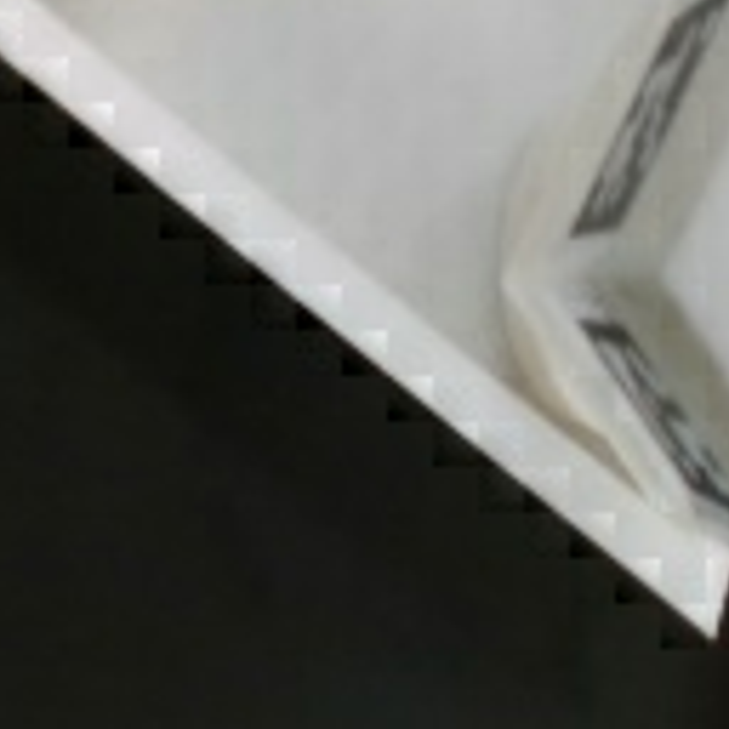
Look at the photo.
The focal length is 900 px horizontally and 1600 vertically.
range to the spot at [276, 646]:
17.0 centimetres
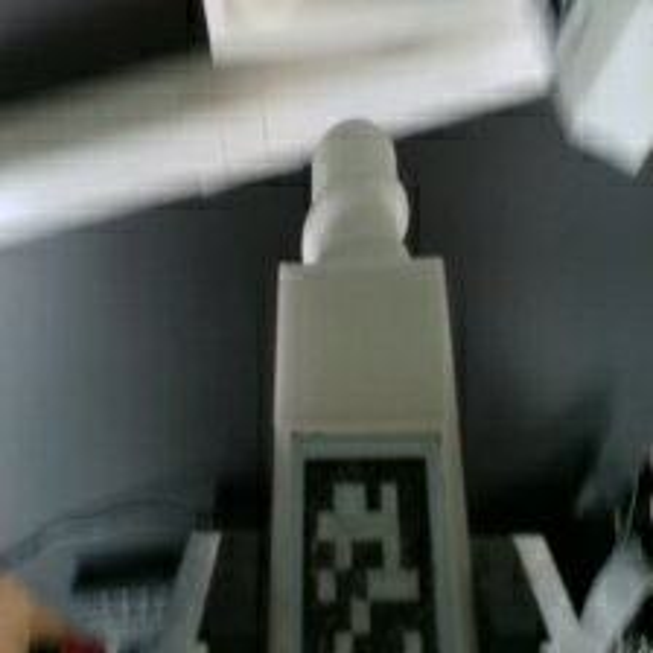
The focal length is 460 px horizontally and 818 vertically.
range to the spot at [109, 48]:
21.9 centimetres
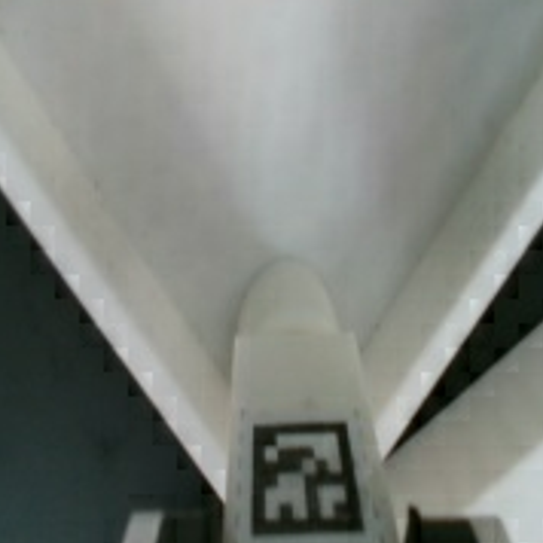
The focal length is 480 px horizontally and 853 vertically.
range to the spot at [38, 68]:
14.0 centimetres
